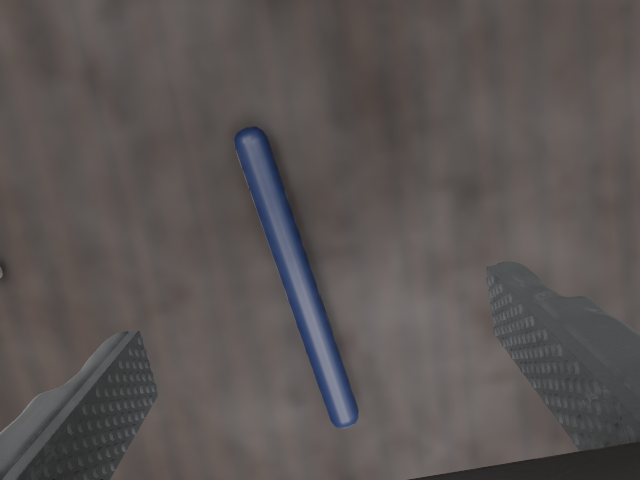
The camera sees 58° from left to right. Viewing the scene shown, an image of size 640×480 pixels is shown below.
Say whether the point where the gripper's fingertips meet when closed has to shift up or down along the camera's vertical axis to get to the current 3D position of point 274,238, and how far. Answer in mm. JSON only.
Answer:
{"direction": "up", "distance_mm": 30}

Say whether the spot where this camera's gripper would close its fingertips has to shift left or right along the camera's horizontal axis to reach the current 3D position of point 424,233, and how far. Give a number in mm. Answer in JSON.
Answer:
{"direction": "right", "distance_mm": 46}

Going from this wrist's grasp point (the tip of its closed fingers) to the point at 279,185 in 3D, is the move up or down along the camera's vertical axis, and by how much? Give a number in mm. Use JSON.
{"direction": "up", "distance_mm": 52}

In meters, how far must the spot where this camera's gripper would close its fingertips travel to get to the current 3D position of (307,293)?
0.058

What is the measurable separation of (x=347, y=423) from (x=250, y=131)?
0.439 feet

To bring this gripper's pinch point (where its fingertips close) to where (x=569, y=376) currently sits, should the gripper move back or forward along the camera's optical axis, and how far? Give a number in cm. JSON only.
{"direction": "back", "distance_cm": 6.4}

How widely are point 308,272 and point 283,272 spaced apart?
1.1 cm

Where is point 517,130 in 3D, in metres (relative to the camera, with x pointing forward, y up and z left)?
(0.237, 0.045, -0.082)

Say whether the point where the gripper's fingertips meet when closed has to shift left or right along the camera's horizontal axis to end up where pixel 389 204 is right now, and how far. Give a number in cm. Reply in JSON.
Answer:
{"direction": "right", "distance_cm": 3.1}

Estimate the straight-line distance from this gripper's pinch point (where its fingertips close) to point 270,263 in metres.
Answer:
0.073

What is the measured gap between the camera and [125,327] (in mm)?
258

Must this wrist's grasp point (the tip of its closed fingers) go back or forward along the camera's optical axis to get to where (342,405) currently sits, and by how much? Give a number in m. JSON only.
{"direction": "forward", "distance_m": 0.069}

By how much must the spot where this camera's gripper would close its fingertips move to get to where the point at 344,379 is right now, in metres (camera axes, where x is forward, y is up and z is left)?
(0.068, -0.032, -0.012)

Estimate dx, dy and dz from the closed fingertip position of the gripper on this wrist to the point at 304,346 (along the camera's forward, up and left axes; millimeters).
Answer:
(67, -17, 6)

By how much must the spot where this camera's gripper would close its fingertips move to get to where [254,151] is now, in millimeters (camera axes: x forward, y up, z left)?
(43, 65, 25)

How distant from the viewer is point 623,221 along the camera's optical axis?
245mm

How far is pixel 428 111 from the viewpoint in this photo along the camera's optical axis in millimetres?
235

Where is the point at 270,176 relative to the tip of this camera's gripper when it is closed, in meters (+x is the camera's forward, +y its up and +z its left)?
(0.046, 0.055, 0.019)

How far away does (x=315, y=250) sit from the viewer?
0.249 m
